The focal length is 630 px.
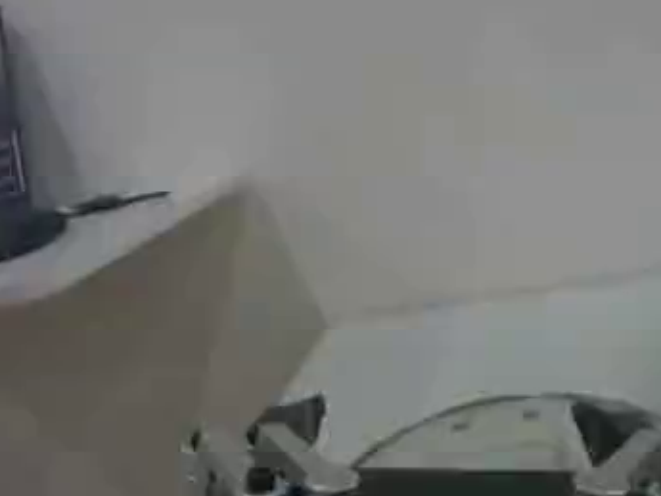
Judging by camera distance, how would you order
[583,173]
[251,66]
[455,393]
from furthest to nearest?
[251,66], [583,173], [455,393]

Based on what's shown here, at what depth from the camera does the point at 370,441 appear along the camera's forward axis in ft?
1.679

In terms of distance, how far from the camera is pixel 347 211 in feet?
2.481

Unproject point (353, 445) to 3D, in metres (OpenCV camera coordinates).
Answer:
(0.020, 0.160, 0.513)

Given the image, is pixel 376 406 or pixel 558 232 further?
pixel 558 232

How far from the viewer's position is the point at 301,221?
77.6 centimetres

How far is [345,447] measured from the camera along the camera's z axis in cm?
51.3

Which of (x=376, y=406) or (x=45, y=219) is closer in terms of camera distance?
(x=376, y=406)

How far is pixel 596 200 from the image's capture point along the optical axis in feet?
2.199

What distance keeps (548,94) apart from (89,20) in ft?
1.738

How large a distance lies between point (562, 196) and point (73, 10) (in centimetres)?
59.7

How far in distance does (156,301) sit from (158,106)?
251mm

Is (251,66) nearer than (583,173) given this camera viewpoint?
No

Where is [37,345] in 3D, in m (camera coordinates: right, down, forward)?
(-0.401, 0.137, 0.943)

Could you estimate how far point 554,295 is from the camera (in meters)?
0.682

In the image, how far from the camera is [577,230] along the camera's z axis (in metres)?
0.685

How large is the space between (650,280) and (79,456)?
2.721ft

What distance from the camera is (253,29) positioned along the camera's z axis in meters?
0.724

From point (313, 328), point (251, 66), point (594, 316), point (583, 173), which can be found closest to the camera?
point (594, 316)

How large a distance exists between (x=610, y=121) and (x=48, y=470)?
36.34 inches

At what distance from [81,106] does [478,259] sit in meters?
0.510

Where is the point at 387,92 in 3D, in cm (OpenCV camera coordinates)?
(6.6, -17.1, 70.1)

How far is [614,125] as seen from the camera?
2.109 ft
